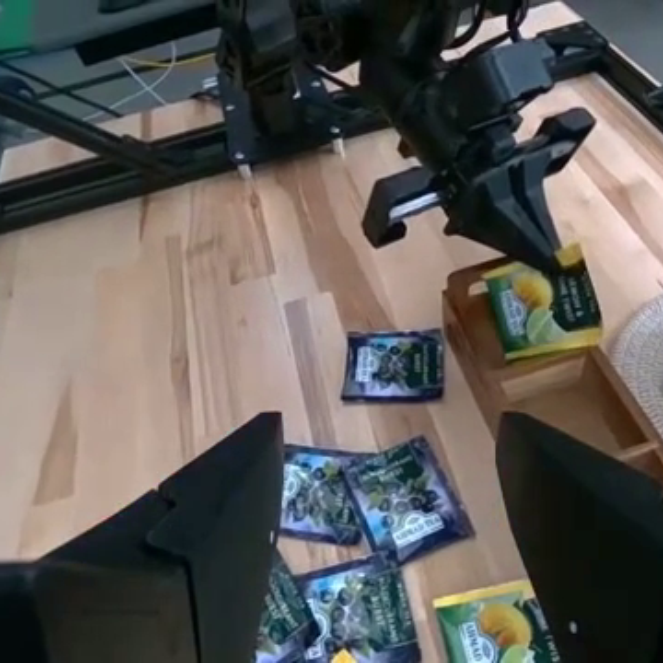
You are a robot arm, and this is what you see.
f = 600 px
Question: The yellow-green tea sachet near 538,306 right of the gripper? True or false?
Answer: true

Question: What is the projected distance from the fingertips to the yellow-green tea sachet near 538,306 along the approach direction in centimeters?
Answer: 29.3

